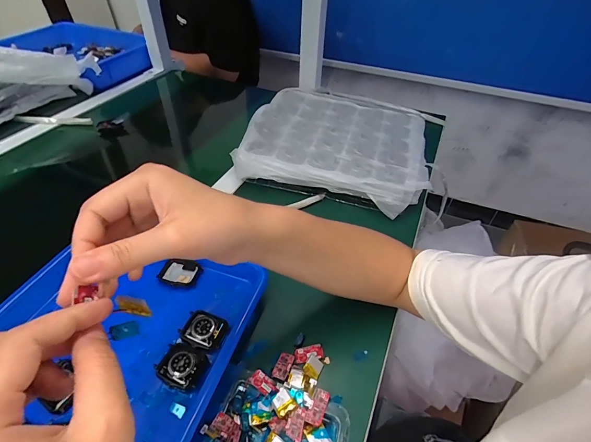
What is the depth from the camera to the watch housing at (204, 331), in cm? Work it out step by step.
Edge pixels: (187, 321), (223, 339)
Actual span across the line of sight ~ 4.2 cm
Apparent span = sqrt((223 - 187)**2 + (339 - 321)**2) = 40 px
Focal length ~ 330 px
Depth = focal length * actual span / apparent span = 330 * 4.2 / 40 = 34.6 cm
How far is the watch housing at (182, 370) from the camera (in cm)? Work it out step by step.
Edge pixels: (194, 347), (170, 386)
Actual span across the line of sight ~ 4.4 cm
Apparent span = sqrt((194 - 170)**2 + (386 - 347)**2) = 46 px
Depth = focal length * actual span / apparent span = 330 * 4.4 / 46 = 31.6 cm
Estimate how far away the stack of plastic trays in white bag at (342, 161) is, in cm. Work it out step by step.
Edge pixels: (244, 132), (429, 182)
Actual span across the line of sight ~ 33.2 cm
Apparent span = sqrt((429 - 244)**2 + (182 - 132)**2) = 192 px
Depth = focal length * actual span / apparent span = 330 * 33.2 / 192 = 57.1 cm
